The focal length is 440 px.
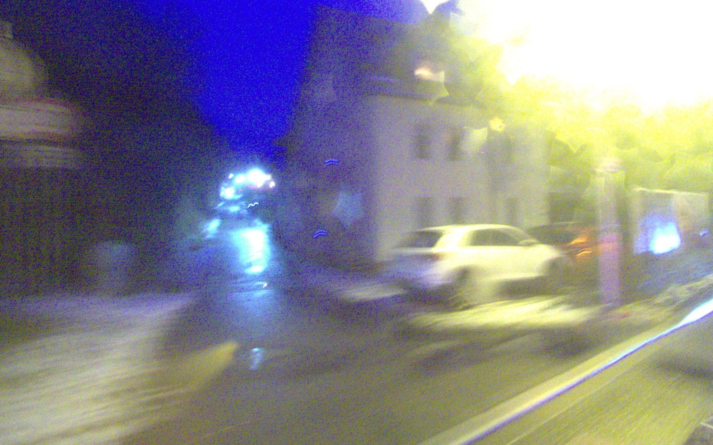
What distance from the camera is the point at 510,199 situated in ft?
65.0

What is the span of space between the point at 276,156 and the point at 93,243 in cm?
5930

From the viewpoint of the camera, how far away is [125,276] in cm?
1398

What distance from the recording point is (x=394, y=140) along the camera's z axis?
666 inches

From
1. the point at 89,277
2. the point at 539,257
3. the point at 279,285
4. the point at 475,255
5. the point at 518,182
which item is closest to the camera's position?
the point at 475,255

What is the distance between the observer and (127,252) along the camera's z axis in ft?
47.3

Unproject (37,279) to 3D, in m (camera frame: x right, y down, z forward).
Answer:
(-7.57, 1.30, 10.56)

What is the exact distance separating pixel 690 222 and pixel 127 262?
17.5 metres

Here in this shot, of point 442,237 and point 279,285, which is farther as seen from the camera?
point 279,285

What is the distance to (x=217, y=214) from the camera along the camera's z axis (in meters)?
60.8

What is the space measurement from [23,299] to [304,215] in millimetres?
13450

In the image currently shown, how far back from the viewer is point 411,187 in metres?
17.3

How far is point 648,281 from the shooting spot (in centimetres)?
801

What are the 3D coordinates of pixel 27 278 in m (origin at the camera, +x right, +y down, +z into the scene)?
(-7.41, 1.21, 10.02)

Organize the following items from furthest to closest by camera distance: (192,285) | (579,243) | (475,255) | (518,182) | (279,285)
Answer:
(518,182), (192,285), (279,285), (579,243), (475,255)

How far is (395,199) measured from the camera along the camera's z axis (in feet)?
55.6

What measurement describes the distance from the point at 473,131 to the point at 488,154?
123 centimetres

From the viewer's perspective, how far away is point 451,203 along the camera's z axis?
1821 centimetres

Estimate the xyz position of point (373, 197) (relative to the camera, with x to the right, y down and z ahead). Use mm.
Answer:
(648, -925, 16988)

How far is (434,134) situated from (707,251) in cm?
988

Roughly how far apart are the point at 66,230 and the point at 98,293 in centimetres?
212

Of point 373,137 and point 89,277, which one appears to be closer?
point 89,277

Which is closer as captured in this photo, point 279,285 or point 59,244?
point 59,244
